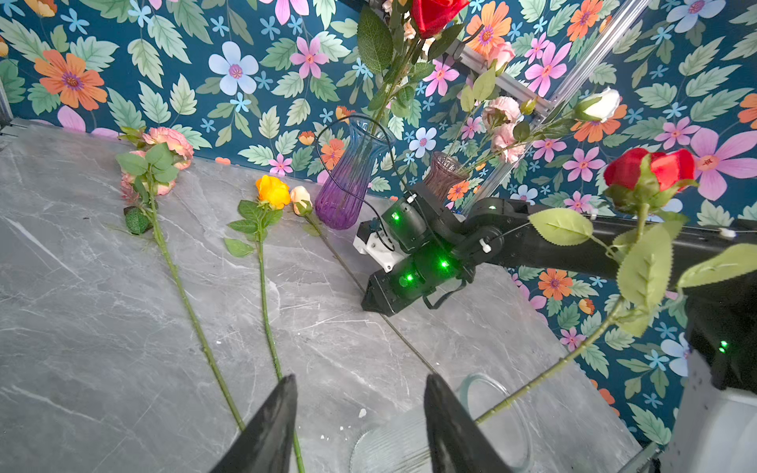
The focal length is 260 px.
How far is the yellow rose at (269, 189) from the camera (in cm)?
50.6
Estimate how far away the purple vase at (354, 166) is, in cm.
52.9
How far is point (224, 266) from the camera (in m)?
0.426
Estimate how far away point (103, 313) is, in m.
0.314
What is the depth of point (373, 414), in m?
0.370
